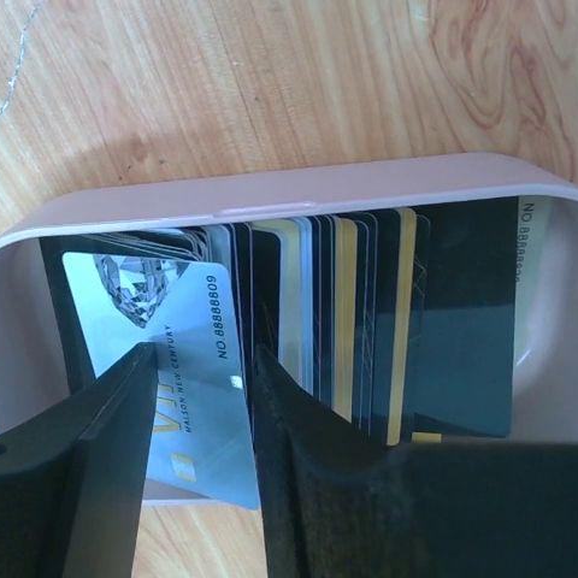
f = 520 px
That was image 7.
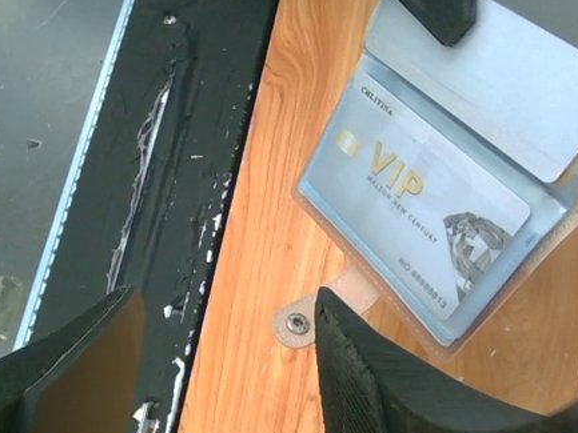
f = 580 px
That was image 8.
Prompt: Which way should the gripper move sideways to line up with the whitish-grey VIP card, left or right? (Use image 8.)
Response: right

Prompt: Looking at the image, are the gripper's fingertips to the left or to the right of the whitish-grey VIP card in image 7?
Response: right

